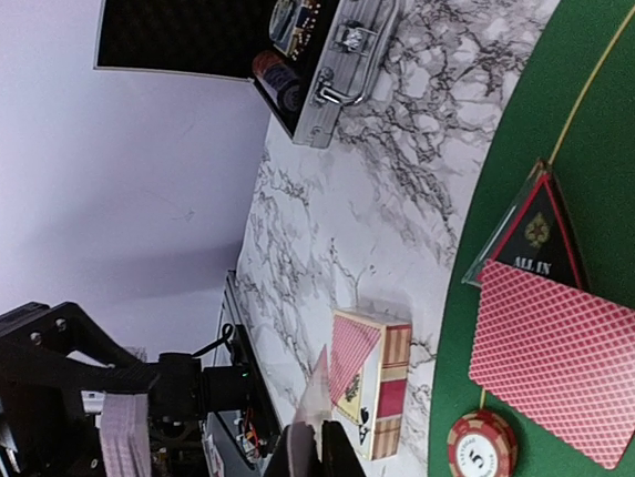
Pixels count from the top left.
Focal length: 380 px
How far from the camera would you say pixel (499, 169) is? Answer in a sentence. In this image, the depth of pixel (499, 169) is roughly 17 centimeters.
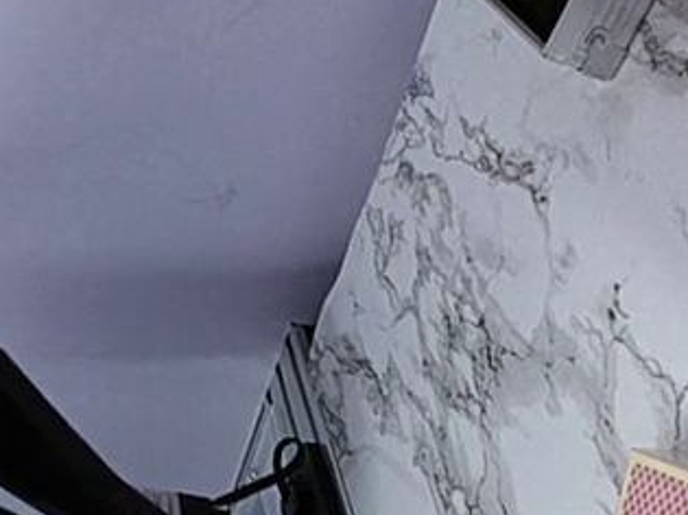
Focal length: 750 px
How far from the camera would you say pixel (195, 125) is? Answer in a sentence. In this image, the depth of pixel (195, 125) is roughly 51 centimeters.
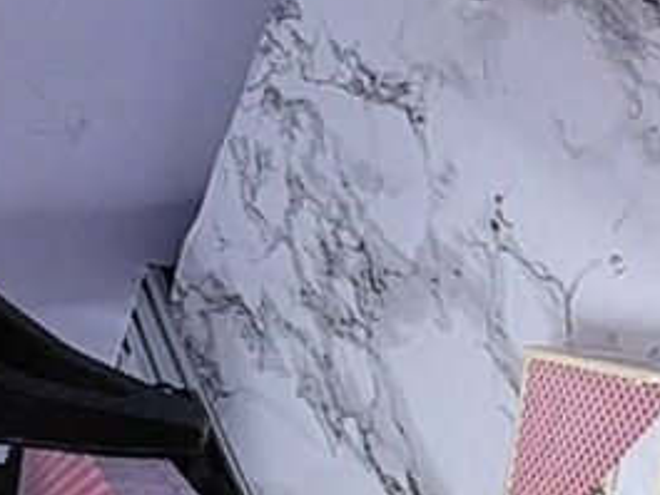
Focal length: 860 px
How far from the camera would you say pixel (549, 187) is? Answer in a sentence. In this image, the depth of pixel (549, 187) is roughly 30 centimeters.
